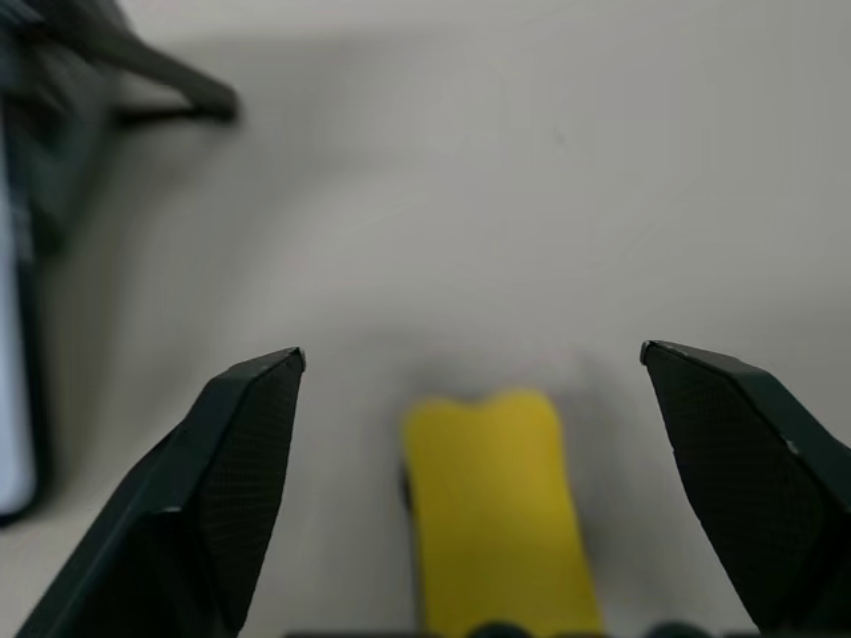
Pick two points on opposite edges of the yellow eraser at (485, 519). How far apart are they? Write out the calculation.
True span ≈ 3.3 cm
Edge pixels: (415, 527), (575, 511)
Span in pixels = sqrt((575 - 415)^2 + (527 - 511)^2) = 161 px
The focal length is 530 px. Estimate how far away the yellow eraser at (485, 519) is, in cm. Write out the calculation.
Distance from the camera = focal length * true span / span in pixels = 530 * 3.3 / 161 = 10.9 cm
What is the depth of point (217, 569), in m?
0.06
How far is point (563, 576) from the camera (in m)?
0.10
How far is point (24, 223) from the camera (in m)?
0.12
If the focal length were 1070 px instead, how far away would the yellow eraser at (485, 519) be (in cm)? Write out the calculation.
Distance from the camera = focal length * true span / span in pixels = 1070 * 3.3 / 161 = 21.9 cm
